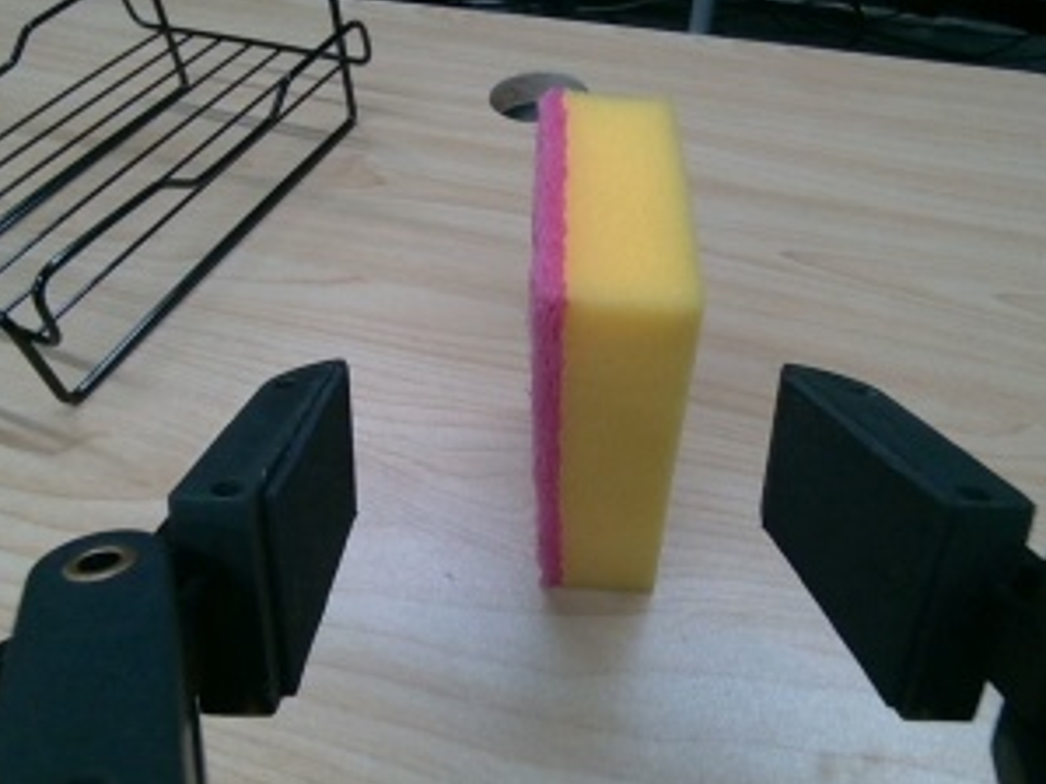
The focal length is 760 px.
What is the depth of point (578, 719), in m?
0.19
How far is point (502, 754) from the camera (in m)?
0.18
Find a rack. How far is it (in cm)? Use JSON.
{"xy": [176, 131], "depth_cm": 37.8}
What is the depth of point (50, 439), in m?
0.26
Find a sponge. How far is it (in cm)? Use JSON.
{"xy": [617, 274], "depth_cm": 13.0}
